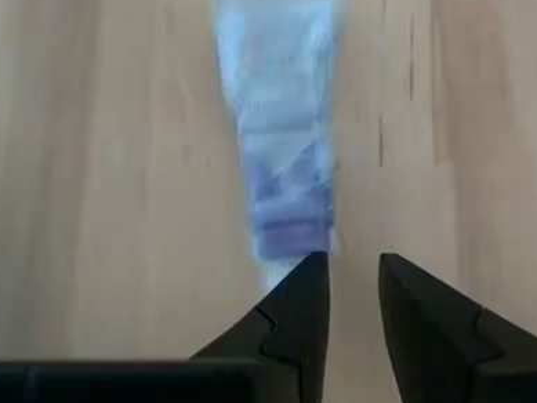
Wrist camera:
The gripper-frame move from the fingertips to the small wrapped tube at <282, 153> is 0.019 meters left, 0.026 meters up and 0.019 meters forward.
